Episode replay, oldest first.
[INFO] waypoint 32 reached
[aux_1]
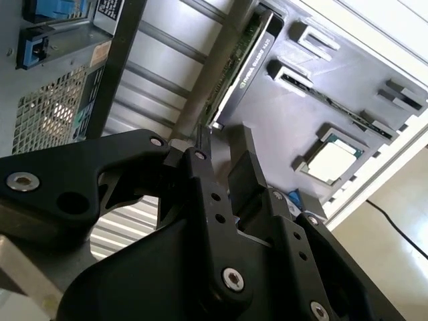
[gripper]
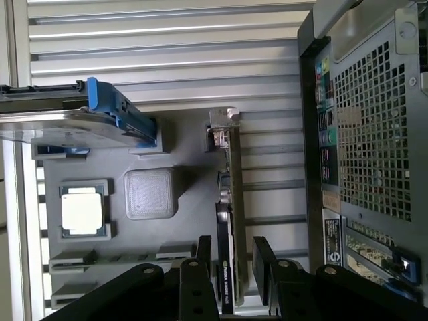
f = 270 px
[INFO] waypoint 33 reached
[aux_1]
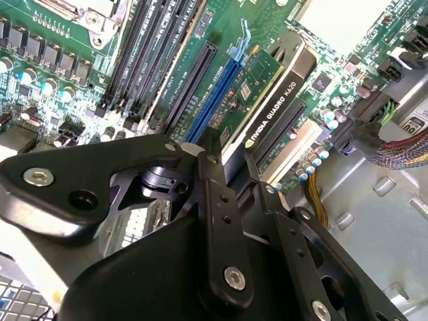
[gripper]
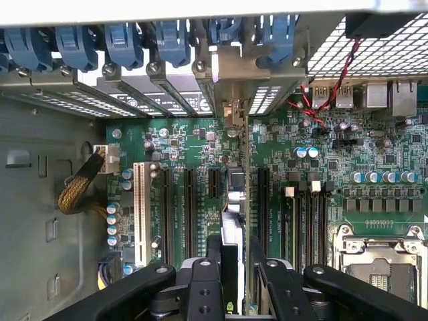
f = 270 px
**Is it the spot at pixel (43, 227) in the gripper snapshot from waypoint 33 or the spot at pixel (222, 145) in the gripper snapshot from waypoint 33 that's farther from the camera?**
The spot at pixel (222, 145) in the gripper snapshot from waypoint 33 is further away.

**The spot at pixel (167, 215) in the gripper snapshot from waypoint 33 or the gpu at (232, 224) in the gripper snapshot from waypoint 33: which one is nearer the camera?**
The gpu at (232, 224) in the gripper snapshot from waypoint 33.

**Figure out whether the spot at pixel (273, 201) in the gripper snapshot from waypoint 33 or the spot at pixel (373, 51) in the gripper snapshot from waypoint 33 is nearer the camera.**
Going with the spot at pixel (373, 51) in the gripper snapshot from waypoint 33.

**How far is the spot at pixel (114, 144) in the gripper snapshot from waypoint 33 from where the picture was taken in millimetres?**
It's 228 millimetres away.

